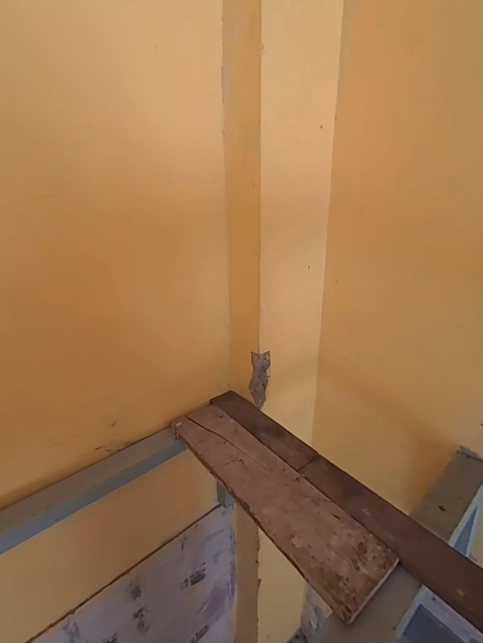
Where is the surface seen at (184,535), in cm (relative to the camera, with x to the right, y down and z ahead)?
(-15.5, 58.6, 87.3)

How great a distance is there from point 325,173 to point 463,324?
0.459 m

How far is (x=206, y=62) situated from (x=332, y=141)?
1.055 feet

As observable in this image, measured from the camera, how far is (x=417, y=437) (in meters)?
0.746

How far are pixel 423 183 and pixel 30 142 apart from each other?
28.49 inches

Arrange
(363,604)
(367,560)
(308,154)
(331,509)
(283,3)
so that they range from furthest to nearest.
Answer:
(308,154) → (283,3) → (331,509) → (367,560) → (363,604)

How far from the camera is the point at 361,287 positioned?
0.787 m

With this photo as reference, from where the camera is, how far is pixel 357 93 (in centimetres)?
70.1

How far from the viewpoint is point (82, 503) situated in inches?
24.03

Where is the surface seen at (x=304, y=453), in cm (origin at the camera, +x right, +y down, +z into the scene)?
(12.9, 26.8, 65.1)

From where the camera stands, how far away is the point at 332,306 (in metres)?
0.846

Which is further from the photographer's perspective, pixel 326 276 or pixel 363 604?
pixel 326 276

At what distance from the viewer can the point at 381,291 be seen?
2.472 ft

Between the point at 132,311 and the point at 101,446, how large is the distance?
0.297 metres

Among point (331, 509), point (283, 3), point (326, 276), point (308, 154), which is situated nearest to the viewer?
point (331, 509)

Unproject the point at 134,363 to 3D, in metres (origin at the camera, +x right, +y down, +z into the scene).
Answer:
(-0.249, 0.097, 0.742)

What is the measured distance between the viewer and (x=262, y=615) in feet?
3.705

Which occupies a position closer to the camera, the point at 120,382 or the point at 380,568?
the point at 380,568

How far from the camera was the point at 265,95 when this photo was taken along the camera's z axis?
61.8cm

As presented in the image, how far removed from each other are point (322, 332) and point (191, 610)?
3.002 ft

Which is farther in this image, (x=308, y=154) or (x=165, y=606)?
(x=165, y=606)

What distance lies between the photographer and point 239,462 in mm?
624

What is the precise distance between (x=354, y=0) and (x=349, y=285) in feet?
1.968
